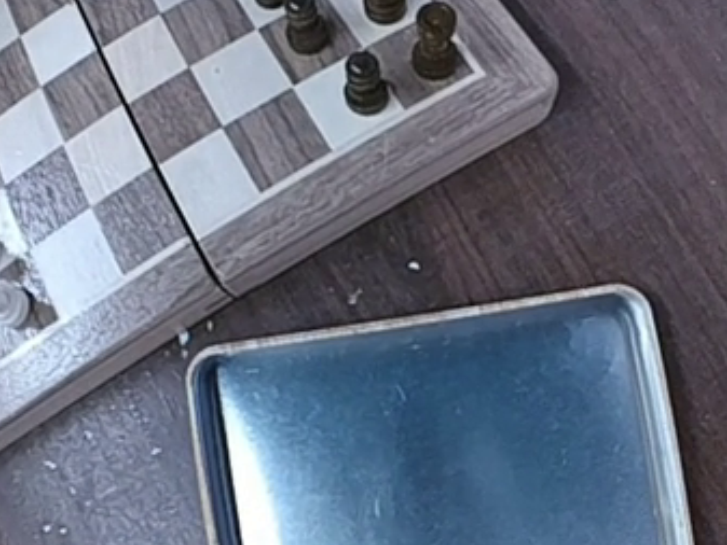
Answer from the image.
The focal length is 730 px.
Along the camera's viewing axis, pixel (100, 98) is 10.6 inches out.
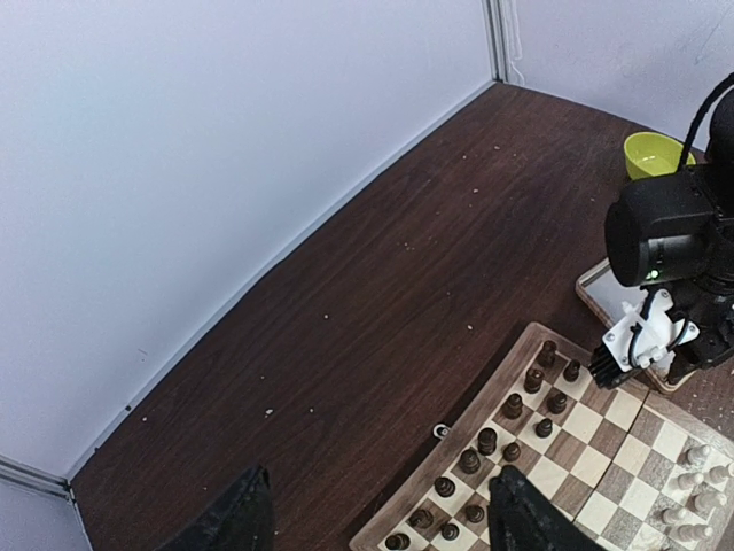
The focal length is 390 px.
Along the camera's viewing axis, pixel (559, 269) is 17.0 inches out.
